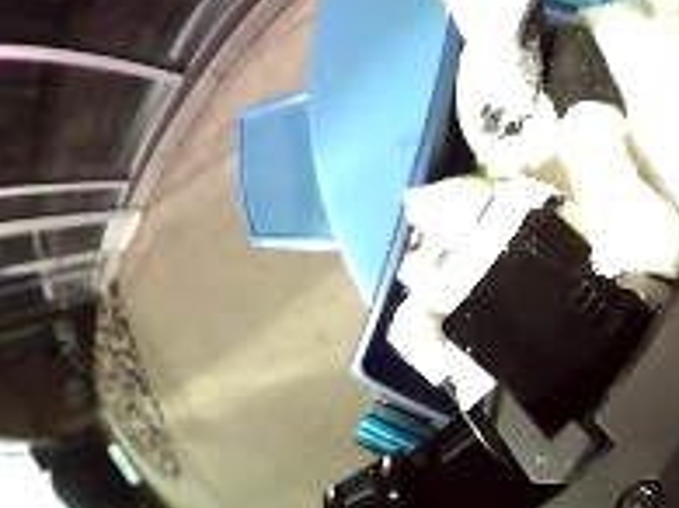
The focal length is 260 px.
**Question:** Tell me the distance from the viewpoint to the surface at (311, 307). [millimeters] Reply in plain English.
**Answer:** The z-distance from the camera to the surface at (311, 307) is 1418mm.

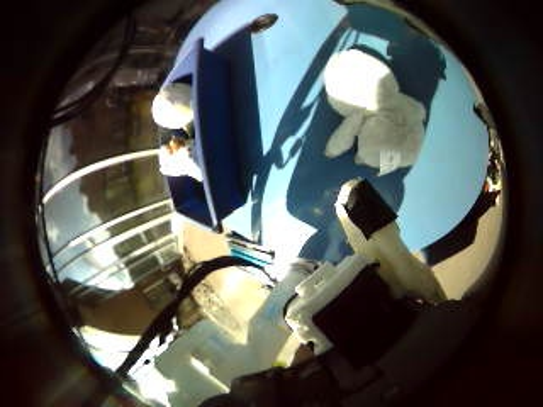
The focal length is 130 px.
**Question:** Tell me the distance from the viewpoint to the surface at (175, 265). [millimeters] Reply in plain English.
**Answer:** The z-distance from the camera to the surface at (175, 265) is 4125mm.

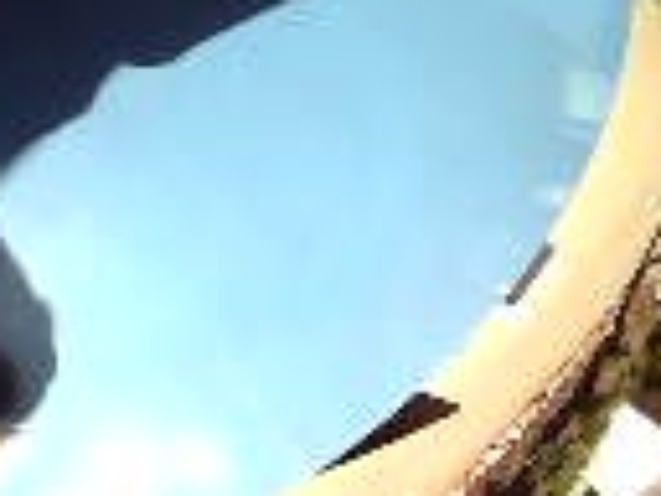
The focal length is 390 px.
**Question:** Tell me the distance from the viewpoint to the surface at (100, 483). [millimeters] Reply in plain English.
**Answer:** The z-distance from the camera to the surface at (100, 483) is 105mm.

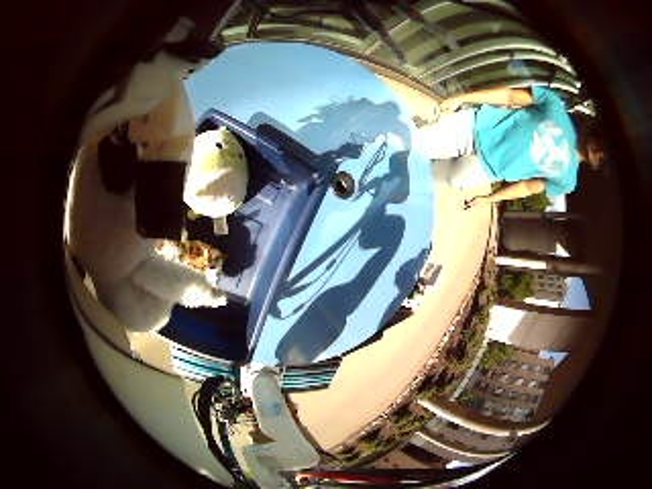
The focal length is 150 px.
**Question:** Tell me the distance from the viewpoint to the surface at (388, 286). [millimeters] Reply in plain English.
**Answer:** The z-distance from the camera to the surface at (388, 286) is 519mm.

